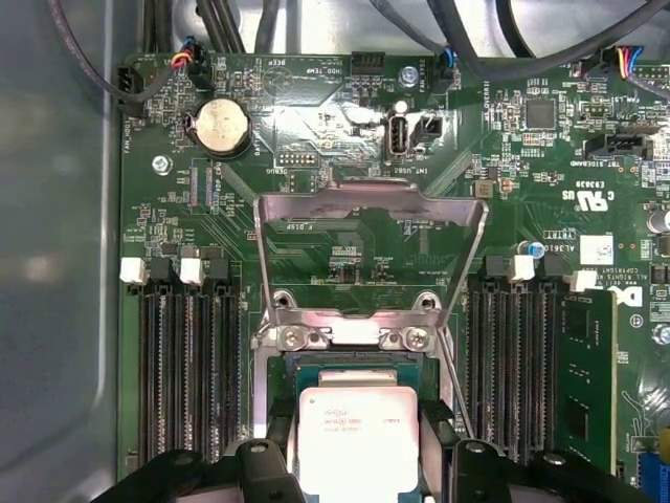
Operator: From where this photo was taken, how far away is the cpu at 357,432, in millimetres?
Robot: 145
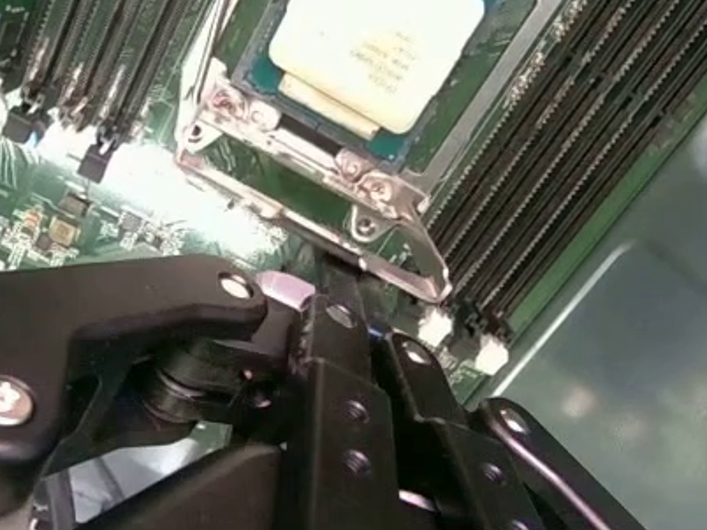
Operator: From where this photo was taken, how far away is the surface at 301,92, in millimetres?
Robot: 183
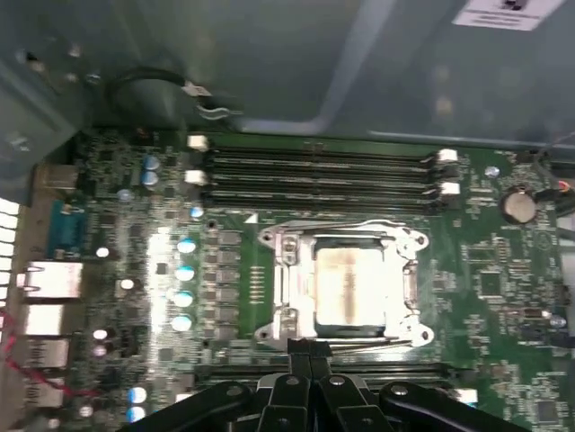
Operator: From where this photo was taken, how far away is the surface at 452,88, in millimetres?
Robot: 172
